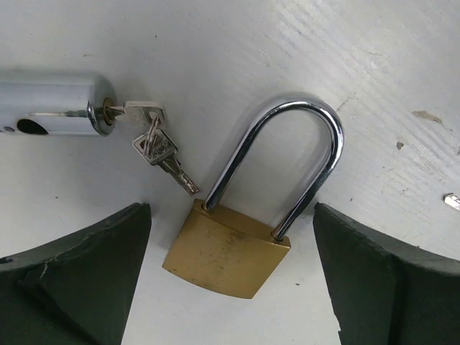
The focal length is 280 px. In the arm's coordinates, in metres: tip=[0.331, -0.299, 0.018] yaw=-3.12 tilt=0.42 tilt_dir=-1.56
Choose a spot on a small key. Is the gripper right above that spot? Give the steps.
Small key: at (162, 154)
Where the gripper would land: (230, 209)
Error right in the picture ≈ -0.032 m
Error up in the picture ≈ 0.033 m
Picture right, in the arm's axes = (cos(yaw), sin(yaw)) = (cos(-3.12), sin(-3.12)) = (-1.000, -0.022)
Picture up, in the arm's axes = (-sin(yaw), cos(yaw)) = (0.022, -1.000)
Move = error right × picture right + error up × picture up = -0.032 × (-1.000, -0.022) + 0.033 × (0.022, -1.000) = (0.033, -0.032) m
Goal = tip + move = (0.331, -0.299) + (0.033, -0.032) = (0.364, -0.331) m
Distance to move = √(0.033² + (-0.032)²) = 0.046 m
Lined up (within 0.02 m)? 0.046 ≥ 0.02, so no
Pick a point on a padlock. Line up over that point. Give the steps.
Padlock: at (224, 251)
Where the gripper would land: (230, 209)
Error right in the picture ≈ -0.003 m
Error up in the picture ≈ -0.020 m
Picture right, in the arm's axes = (cos(yaw), sin(yaw)) = (cos(-3.12), sin(-3.12)) = (-1.000, -0.022)
Picture up, in the arm's axes = (-sin(yaw), cos(yaw)) = (0.022, -1.000)
Move = error right × picture right + error up × picture up = -0.003 × (-1.000, -0.022) + (-0.020) × (0.022, -1.000) = (0.003, 0.020) m
Goal = tip + move = (0.331, -0.299) + (0.003, 0.020) = (0.334, -0.279) m
Distance to move = √(0.003² + 0.020²) = 0.02022 m
Lined up before the move (within 0.02 m)? 0.02022 ≥ 0.02, so no
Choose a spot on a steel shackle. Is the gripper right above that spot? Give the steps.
Steel shackle: at (290, 102)
Where the gripper would land: (230, 209)
Error right in the picture ≈ 0.026 m
Error up in the picture ≈ 0.055 m
Picture right, in the arm's axes = (cos(yaw), sin(yaw)) = (cos(-3.12), sin(-3.12)) = (-1.000, -0.022)
Picture up, in the arm's axes = (-sin(yaw), cos(yaw)) = (0.022, -1.000)
Move = error right × picture right + error up × picture up = 0.026 × (-1.000, -0.022) + 0.055 × (0.022, -1.000) = (-0.025, -0.056) m
Goal = tip + move = (0.331, -0.299) + (-0.025, -0.056) = (0.306, -0.355) m
Distance to move = √((-0.025)² + (-0.056)²) = 0.061 m
Lined up (within 0.02 m)? 0.061 ≥ 0.02, so no
